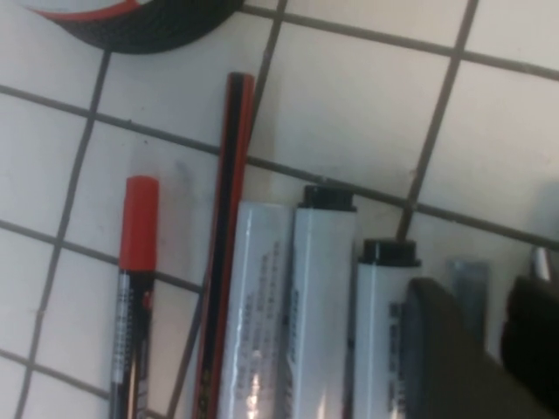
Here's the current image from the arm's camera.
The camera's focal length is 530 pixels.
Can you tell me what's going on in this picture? Several markers, a striped pencil and part of a round roll of tape-like material lie on a white tiled surface, with dark blurry gripper parts at the lower right.
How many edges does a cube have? Twelve edges
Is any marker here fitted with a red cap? Yes, one is.
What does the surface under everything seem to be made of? It seems to be made of glazed ceramic tiles with dark grout lines.
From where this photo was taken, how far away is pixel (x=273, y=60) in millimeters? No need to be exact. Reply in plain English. Looks like 151 mm.
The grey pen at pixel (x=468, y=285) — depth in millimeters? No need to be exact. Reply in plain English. Looks like 136 mm.
